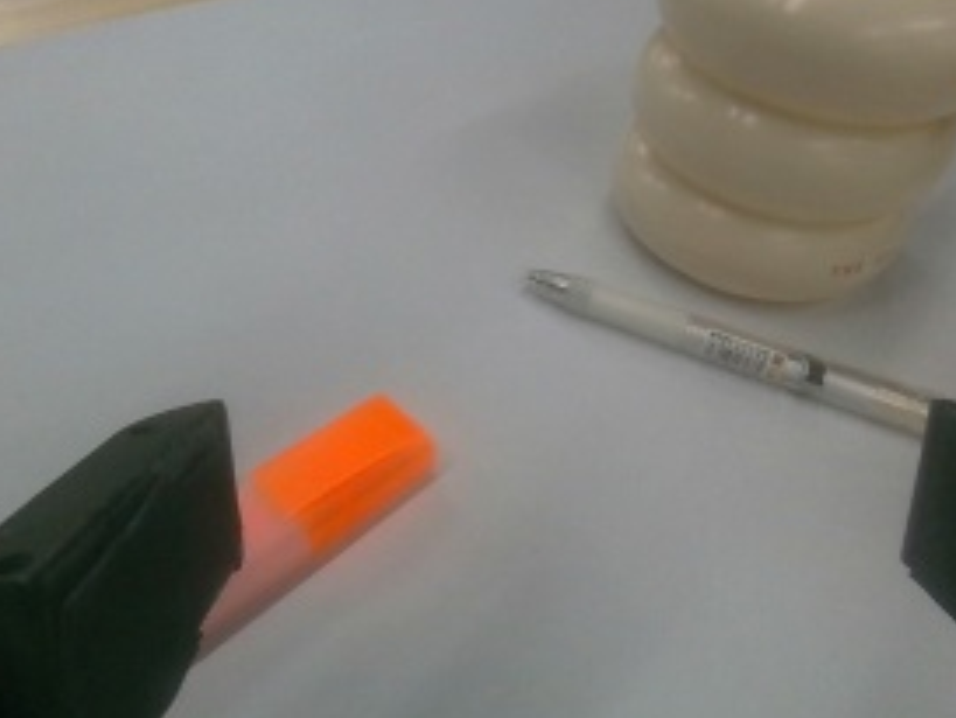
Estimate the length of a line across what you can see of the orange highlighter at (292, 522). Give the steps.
Real size ≈ 2.7 cm
Edge pixels: (252, 471), (324, 561)
Size in pixels = √((324 − 252)² + (561 − 471)²) = 115 px
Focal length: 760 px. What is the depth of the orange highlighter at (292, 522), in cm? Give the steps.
Distance from the camera = focal length × real size / size in pixels = 760 × 2.7 / 115 = 17.8 cm
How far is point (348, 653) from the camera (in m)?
0.163
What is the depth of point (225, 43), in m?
0.336
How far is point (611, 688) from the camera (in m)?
0.164
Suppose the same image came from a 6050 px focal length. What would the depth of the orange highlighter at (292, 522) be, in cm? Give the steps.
Distance from the camera = focal length × real size / size in pixels = 6050 × 2.7 / 115 = 142.0 cm
